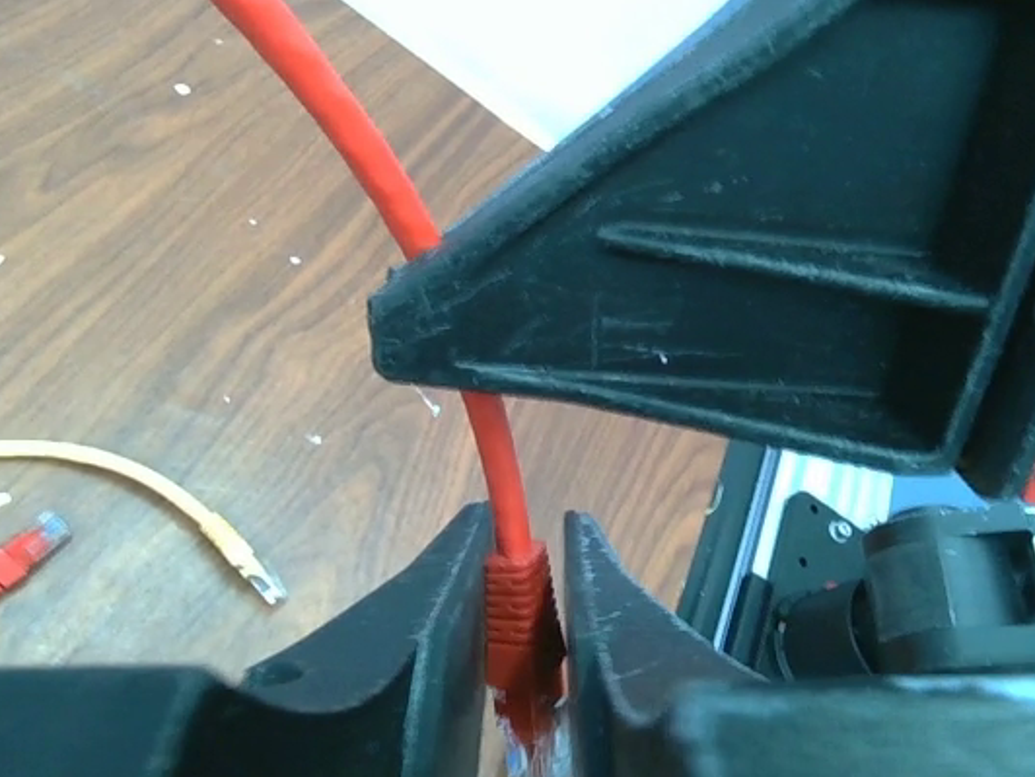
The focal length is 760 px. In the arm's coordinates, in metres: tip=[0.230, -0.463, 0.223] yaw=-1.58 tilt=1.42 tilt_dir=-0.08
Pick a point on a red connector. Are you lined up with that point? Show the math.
Red connector: pixel (6, 563)
Spot straight below the gripper: (529, 524)
Error right in the picture ≈ -0.120 m
Error up in the picture ≈ 0.037 m, after correcting for the viewing angle (in raw pixels, the point is below the landing spot)
Picture right, in the arm's axes = (cos(yaw), sin(yaw)) = (cos(-1.58), sin(-1.58)) = (-0.009, -1.000)
Picture up, in the arm's axes = (-sin(yaw), cos(yaw)) = (1.000, -0.009)
Move = error right × picture right + error up × picture up = -0.120 × (-0.009, -1.000) + 0.037 × (1.000, -0.009) = (0.038, 0.120) m
New position = tip + move = (0.230, -0.463) + (0.038, 0.120) = (0.268, -0.343) m
Distance to move = √(0.038² + 0.120²) = 0.126 m
Lined up (within 0.02 m)? 0.126 ≥ 0.02, so no
